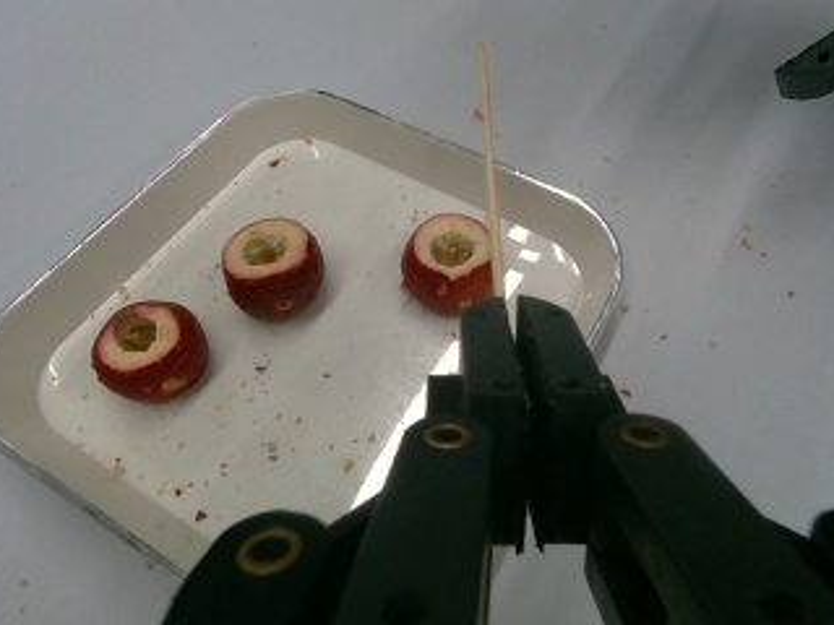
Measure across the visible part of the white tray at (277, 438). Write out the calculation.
Physical span ≈ 15.1 cm
Opposite edges: (105, 520), (384, 118)
Apparent span = sqrt((384 - 105)^2 + (520 - 118)^2) = 489 px
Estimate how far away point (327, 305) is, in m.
0.181
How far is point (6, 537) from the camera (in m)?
0.147
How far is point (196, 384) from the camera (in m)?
0.167
